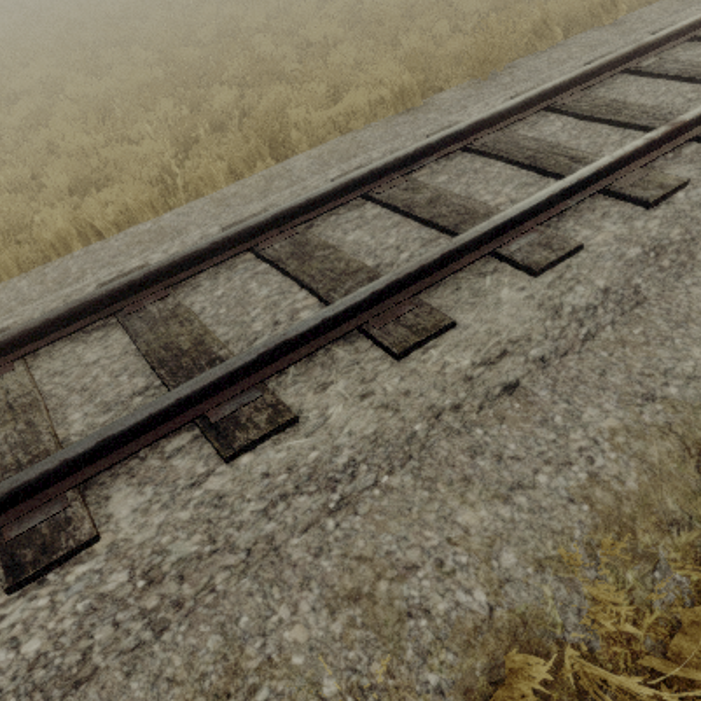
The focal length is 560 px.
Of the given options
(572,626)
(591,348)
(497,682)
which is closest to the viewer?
(497,682)

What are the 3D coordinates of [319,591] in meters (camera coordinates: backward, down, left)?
(-2.55, 1.15, 0.15)

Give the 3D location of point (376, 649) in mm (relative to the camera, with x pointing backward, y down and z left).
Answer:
(-2334, 1305, -111)

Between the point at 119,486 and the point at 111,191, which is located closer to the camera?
the point at 119,486

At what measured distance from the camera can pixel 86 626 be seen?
8.06 feet

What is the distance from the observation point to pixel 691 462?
2943 millimetres

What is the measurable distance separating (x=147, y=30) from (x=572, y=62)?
1290 cm

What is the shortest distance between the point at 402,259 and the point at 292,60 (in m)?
8.49

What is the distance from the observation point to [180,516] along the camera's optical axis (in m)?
2.81

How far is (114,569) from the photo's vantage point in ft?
8.62

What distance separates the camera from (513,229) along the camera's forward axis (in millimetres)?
4347

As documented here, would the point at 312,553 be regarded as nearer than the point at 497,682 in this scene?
No

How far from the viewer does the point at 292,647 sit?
236 cm

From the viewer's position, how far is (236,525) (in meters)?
2.78

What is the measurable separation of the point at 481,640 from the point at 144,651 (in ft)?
5.02

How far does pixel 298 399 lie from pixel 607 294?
2.18m

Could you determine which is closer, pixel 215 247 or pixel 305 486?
pixel 305 486

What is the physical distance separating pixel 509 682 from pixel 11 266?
19.5 feet

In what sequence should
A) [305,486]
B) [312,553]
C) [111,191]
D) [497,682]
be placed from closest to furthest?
[497,682] → [312,553] → [305,486] → [111,191]

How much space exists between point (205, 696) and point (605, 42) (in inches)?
360

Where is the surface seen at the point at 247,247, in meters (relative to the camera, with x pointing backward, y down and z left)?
(-4.76, -0.85, 0.88)

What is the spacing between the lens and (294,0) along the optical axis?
14.9m

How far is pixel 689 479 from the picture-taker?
9.47ft
